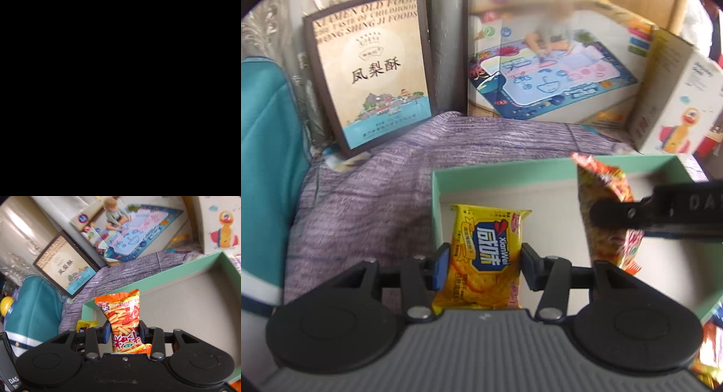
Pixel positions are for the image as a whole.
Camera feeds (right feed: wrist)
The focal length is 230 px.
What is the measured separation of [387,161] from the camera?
278mm

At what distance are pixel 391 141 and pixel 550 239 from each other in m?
0.25

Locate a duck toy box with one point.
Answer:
(681, 120)

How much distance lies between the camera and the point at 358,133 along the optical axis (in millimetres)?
284

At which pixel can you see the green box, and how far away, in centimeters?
[435,196], 21.1 centimeters

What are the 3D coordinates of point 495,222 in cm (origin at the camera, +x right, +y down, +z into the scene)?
(0.8, 1.9, 14.7)

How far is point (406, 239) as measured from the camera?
0.752ft

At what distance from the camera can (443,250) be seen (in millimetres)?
127

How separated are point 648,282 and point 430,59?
42.1 cm

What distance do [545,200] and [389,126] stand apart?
0.25 meters

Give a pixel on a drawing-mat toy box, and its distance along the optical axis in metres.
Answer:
[551,69], 0.290 metres

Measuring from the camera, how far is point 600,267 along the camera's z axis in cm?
8.7

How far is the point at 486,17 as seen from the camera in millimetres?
226

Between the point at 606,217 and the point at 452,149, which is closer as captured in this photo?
the point at 606,217

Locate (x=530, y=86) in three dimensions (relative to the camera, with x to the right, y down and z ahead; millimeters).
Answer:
(71, -166, 313)

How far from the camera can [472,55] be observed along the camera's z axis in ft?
0.89

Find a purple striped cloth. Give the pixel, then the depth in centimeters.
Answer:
[376, 181], 26.7 centimeters

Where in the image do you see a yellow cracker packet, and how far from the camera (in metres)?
(485,257), 0.138 metres

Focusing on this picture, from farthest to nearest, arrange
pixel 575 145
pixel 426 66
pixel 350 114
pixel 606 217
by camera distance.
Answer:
pixel 575 145, pixel 426 66, pixel 350 114, pixel 606 217

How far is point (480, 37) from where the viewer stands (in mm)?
249

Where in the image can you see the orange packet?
(602, 193)

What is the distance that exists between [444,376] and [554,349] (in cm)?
2.8

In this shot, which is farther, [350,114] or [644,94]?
[644,94]
